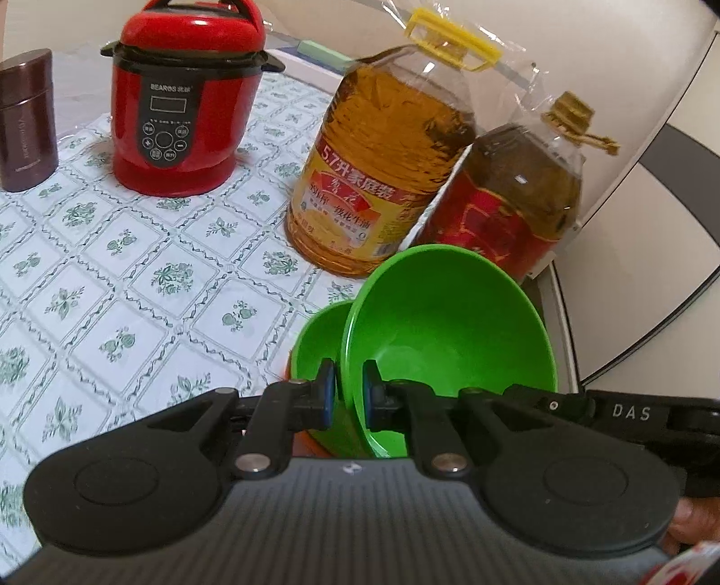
Say which is more distant from the camera: the red cooker near <180, 117> or pixel <190, 183>.
A: pixel <190, 183>
B: the red cooker near <180, 117>
A
Please tell me the depth of the flowered tablecloth near <135, 279> as seen from the camera.
A: 15.6 cm
B: 31.4 cm
B
Pixel <139, 232> is less than 67 cm from camera, true?
A: Yes
B: No
A
How far away does pixel <547, 206> sit from the point where this was shot?
A: 48.1 cm
B: 30.3 cm
B
For this image, determine the depth of pixel <297, 304>.
A: 3.7 cm
B: 8.1 cm
C: 17.6 cm
D: 38.5 cm
D
Of the two, pixel <329, 34> and pixel <91, 237>, which is closest to the camera?
A: pixel <329, 34>
B: pixel <91, 237>
B
Check whether the distance from the camera to pixel <570, 127> is below 14 cm.
A: Yes
B: No
B
